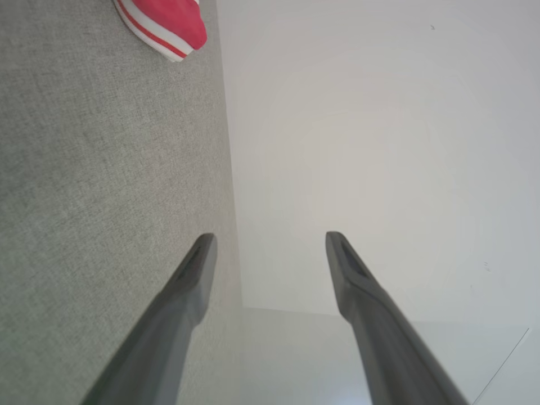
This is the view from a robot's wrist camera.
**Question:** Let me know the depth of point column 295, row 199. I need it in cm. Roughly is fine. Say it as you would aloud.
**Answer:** sixty-one centimetres

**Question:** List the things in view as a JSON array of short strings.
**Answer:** ["two gripper fingers", "red and white striped fabric item", "grey textured surface", "plain white surfaces"]

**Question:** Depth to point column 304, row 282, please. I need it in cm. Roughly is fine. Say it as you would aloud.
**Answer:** seventy-five centimetres

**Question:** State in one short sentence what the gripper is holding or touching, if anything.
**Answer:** The gripper is open and isn't holding anything.

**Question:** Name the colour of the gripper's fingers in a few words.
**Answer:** Dark grey

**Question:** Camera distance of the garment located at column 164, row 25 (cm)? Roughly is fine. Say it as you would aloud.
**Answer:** sixteen centimetres

